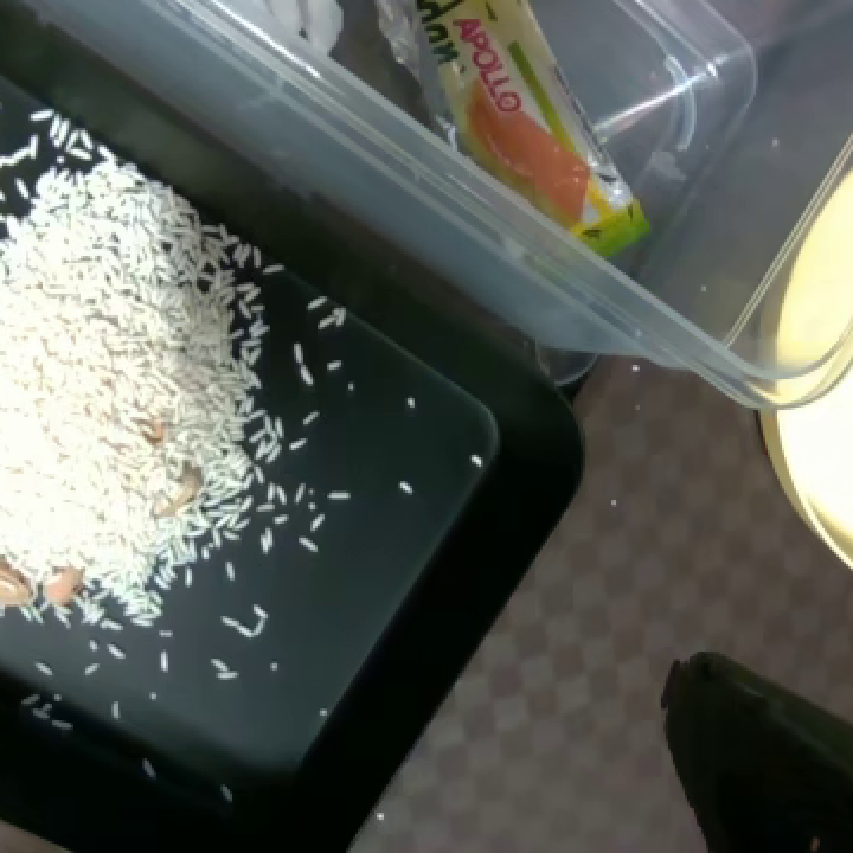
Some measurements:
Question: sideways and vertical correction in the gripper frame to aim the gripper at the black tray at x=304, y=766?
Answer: 3 millimetres to the left; 151 millimetres down.

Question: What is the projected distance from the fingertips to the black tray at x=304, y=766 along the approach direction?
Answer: Approx. 117 millimetres.

